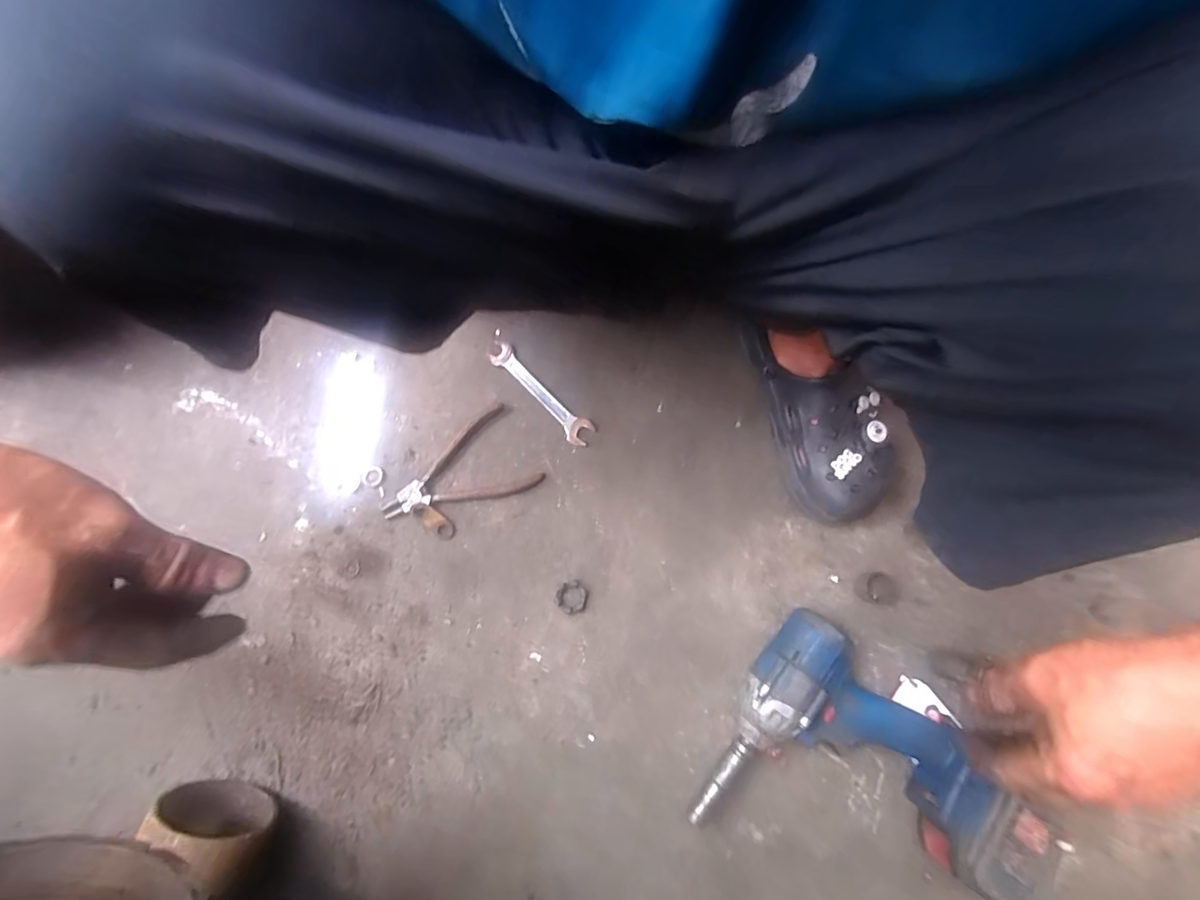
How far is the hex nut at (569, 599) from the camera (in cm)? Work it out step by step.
Opposite edges: (573, 579), (572, 615)
Physical size across the view ≈ 3.4 cm
Apparent size = √((573 − 572)² + (615 − 579)²) = 36 px
Focal length ≈ 520 px
Depth = focal length × physical size ÷ apparent size = 520 × 3.4 ÷ 36 = 49.1 cm
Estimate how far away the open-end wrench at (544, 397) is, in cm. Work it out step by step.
Opposite edges: (490, 352), (587, 444)
Physical size across the view ≈ 14.0 cm
Apparent size = √((587 − 490)² + (444 − 352)²) = 134 px
Depth = focal length × physical size ÷ apparent size = 520 × 14.0 ÷ 134 = 54.3 cm
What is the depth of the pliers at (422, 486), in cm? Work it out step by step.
Opposite edges: (381, 512), (545, 476)
Physical size across the view ≈ 16.9 cm
Apparent size = √((545 − 381)² + (512 − 476)²) = 168 px
Depth = focal length × physical size ÷ apparent size = 520 × 16.9 ÷ 168 = 52.3 cm
